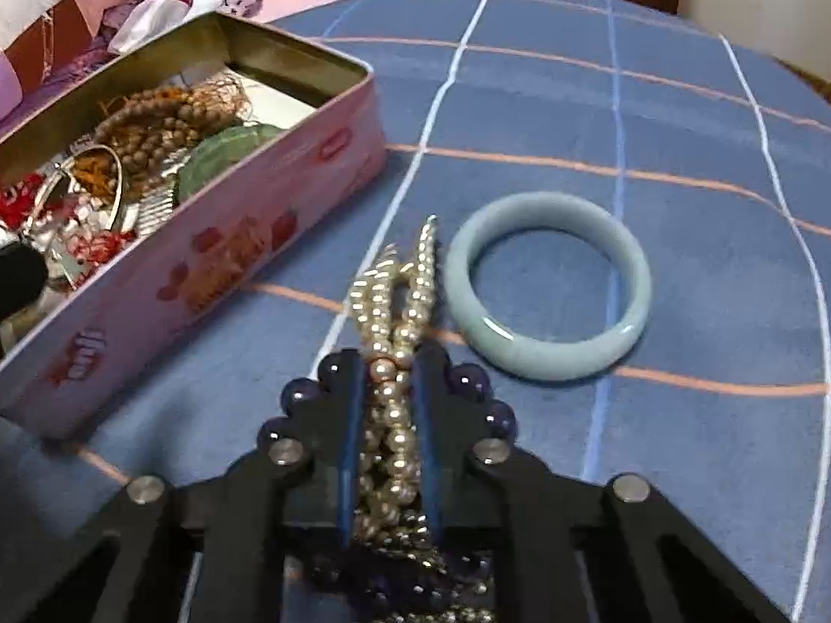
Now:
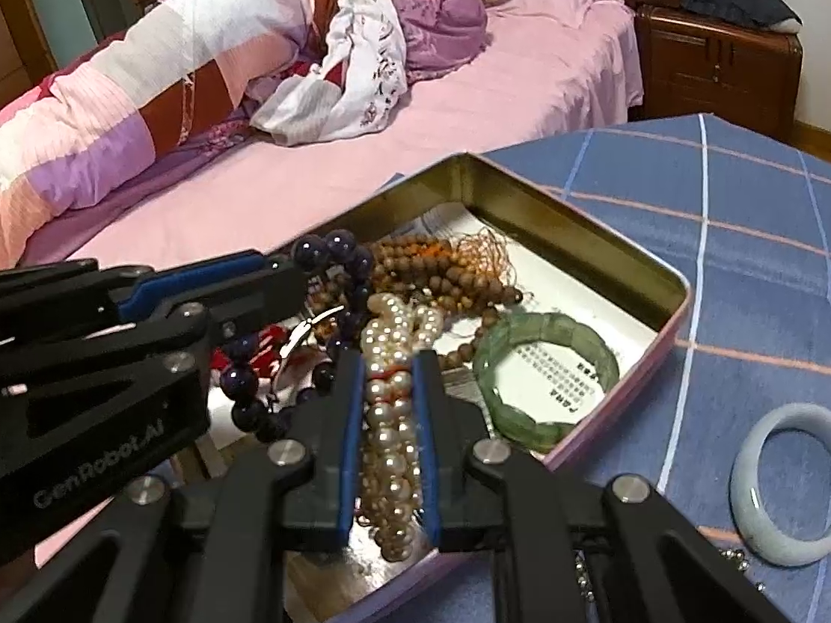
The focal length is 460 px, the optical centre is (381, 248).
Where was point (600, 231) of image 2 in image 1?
[304, 46]
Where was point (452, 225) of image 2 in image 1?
[208, 78]
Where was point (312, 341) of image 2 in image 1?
[76, 187]
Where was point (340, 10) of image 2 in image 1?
out of view
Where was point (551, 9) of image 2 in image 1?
out of view
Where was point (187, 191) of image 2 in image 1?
hidden
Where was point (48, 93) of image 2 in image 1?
out of view
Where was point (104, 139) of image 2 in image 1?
out of view
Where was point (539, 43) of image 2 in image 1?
out of view
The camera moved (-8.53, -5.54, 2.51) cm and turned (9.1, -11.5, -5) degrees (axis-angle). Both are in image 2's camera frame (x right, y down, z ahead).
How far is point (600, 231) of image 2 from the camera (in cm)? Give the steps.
In image 1: (304, 46)
Lens distortion: too large to triangulate
Depth by eye ≈ 18.9 cm
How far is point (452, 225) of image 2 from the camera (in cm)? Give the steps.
In image 1: (208, 78)
Lens distortion: too large to triangulate
Depth by eye ≈ 26.6 cm
